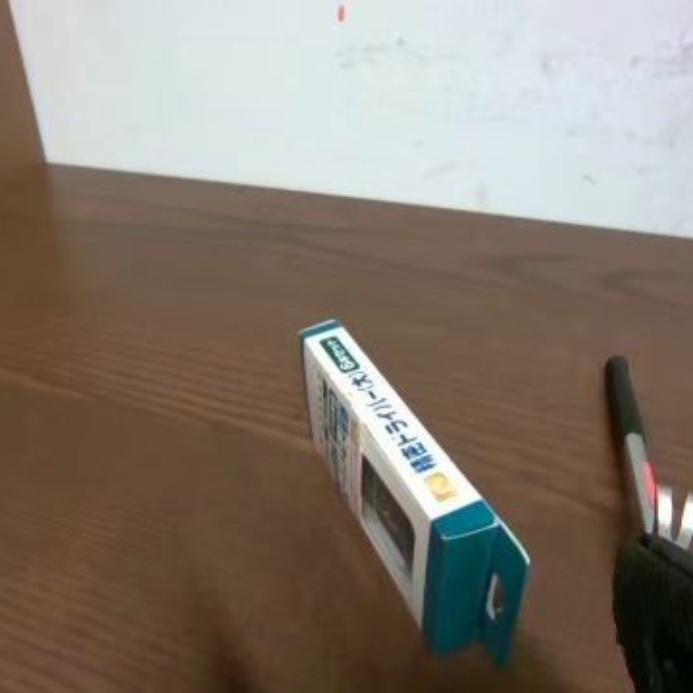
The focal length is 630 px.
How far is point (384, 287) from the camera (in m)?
0.487
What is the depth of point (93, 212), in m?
0.612
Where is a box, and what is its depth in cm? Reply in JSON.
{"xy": [447, 547], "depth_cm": 20.6}
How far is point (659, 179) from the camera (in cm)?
53.4
